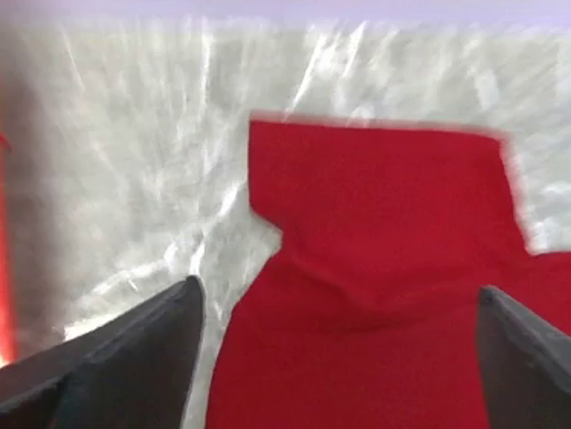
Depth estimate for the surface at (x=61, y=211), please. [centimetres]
35.8 cm
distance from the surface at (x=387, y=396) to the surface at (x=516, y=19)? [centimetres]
29.2 cm
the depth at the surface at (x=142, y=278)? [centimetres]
35.9 cm
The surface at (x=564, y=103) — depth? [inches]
17.2 in
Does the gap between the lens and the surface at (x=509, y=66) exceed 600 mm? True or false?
False
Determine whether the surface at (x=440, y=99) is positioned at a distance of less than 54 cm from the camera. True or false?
True
